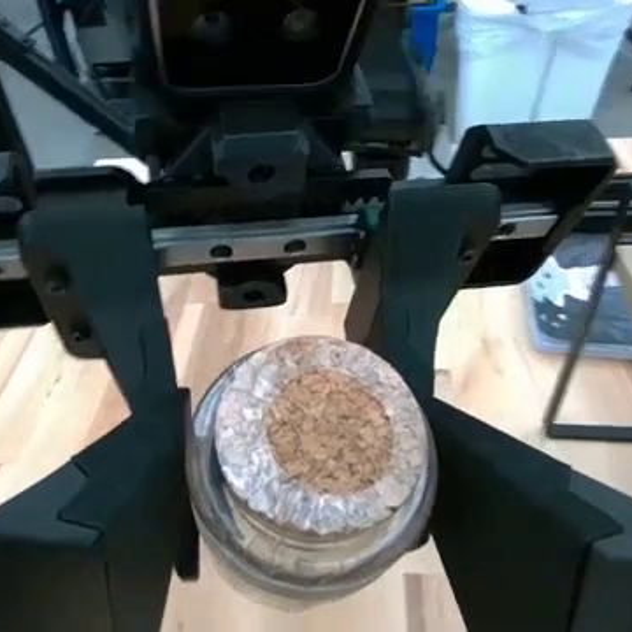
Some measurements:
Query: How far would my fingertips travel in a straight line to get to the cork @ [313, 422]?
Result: Roughly 28 mm.
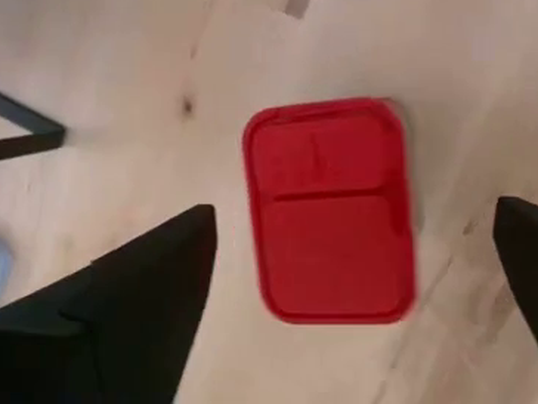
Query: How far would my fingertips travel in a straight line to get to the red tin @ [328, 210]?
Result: Roughly 27 mm.
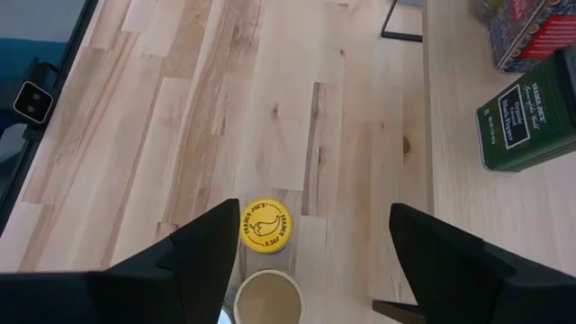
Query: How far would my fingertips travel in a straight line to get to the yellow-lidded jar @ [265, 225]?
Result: Roughly 158 mm.
